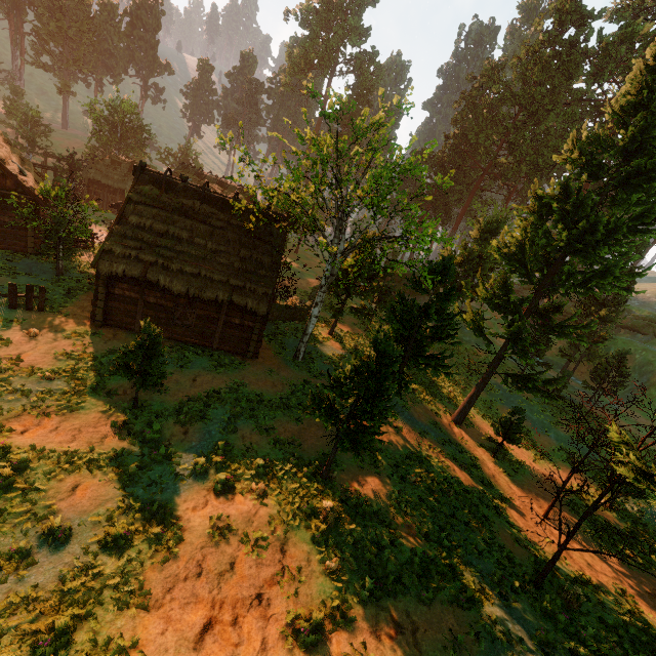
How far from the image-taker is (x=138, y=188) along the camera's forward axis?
17266 millimetres

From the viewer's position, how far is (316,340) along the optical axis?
24.3 m

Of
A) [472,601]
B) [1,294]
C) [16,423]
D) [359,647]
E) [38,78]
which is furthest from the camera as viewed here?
[38,78]

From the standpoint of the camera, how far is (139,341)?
1127cm

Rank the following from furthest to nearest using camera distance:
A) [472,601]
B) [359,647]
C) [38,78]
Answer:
[38,78] → [472,601] → [359,647]

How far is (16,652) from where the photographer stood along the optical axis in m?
5.52

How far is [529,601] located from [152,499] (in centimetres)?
1199

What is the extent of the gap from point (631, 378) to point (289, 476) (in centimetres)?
4462

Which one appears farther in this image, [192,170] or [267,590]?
[192,170]

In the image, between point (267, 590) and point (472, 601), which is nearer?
point (267, 590)

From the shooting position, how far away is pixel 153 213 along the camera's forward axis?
16969 millimetres

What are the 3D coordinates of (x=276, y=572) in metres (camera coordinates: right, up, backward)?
(-1.36, -6.43, -8.63)

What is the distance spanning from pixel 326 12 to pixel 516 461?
76.7 metres

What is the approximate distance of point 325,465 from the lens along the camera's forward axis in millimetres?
12281

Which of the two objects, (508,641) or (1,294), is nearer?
(508,641)

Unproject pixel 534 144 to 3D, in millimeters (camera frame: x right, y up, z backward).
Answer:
(31327, 27907, -49750)

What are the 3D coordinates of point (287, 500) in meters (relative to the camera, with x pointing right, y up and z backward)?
(-1.32, -5.64, -10.71)

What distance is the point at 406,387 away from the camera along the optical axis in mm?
15305

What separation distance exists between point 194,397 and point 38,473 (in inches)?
227

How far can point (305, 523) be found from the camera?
33.2ft

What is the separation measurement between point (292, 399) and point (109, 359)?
842 centimetres

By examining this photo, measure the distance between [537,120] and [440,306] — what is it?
153 feet

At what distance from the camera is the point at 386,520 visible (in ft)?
37.6
